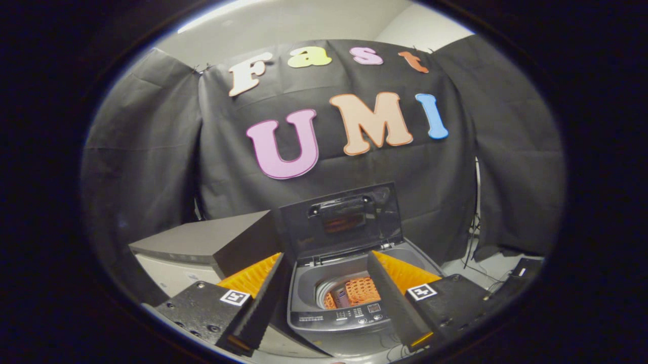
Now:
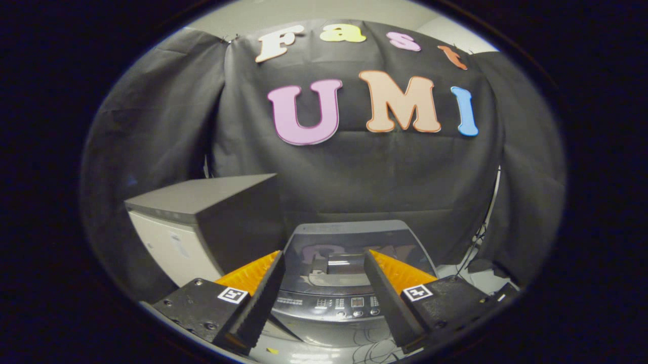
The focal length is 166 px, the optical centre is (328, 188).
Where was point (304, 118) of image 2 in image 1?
[284, 152]
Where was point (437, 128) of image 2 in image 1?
[409, 139]
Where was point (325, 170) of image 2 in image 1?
[313, 197]
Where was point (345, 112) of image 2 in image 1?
[322, 141]
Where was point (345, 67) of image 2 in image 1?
[315, 95]
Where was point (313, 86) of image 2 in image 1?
[288, 118]
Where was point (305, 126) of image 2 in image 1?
[287, 160]
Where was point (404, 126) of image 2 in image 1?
[378, 144]
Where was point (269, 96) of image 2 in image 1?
[248, 133]
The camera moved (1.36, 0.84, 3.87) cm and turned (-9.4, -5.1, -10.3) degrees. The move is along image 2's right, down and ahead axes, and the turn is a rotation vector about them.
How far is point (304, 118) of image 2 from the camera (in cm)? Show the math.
Same point in image 1: (284, 152)
Lens distortion: too large to triangulate
Depth: about 57.5 cm
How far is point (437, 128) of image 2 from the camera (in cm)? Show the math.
Same point in image 1: (409, 139)
Lens distortion: too large to triangulate
Depth: about 53.6 cm
